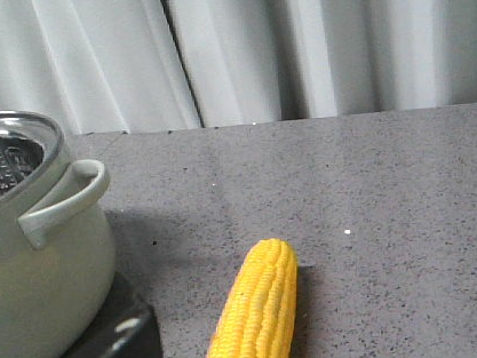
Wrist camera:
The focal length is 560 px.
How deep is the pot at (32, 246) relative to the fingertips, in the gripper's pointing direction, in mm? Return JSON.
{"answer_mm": 222}

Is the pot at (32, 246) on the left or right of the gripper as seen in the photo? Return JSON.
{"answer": "left"}

